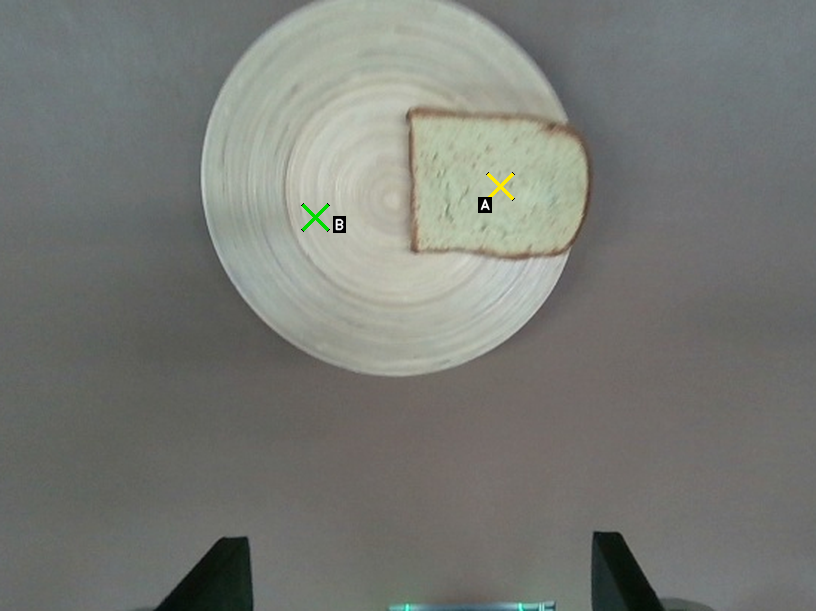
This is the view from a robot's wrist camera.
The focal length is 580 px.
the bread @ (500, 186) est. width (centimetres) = 14.1
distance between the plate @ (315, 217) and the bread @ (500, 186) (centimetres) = 16.2
